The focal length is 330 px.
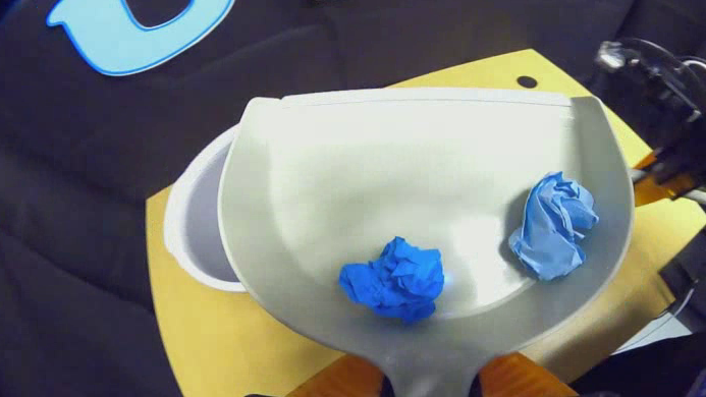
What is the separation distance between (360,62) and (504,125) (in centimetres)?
53.7

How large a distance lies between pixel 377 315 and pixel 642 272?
525 millimetres

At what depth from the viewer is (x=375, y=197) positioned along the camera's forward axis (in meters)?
0.162

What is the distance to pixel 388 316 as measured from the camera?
132 mm

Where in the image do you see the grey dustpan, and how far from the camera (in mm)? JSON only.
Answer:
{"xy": [348, 170], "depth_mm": 168}

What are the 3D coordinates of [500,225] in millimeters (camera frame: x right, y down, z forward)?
(70, 14, 144)

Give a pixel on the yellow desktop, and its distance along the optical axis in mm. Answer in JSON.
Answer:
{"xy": [225, 344], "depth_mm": 476}

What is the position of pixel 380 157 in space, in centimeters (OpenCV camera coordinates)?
(1.4, -2.4, 16.5)

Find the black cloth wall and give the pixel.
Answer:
(83, 140)

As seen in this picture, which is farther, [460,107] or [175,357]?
[175,357]

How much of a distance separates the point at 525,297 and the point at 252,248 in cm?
12.5

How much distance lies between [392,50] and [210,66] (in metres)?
0.361

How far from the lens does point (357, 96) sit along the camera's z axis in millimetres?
172

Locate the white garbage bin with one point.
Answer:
(193, 226)

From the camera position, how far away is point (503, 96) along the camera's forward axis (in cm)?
15.5

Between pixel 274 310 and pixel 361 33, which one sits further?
pixel 361 33

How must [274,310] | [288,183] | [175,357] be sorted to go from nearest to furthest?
1. [274,310]
2. [288,183]
3. [175,357]

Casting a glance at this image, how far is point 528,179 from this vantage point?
147 millimetres

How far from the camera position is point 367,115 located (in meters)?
0.170

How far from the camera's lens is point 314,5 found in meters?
0.463

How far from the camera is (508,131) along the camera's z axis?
0.501 ft
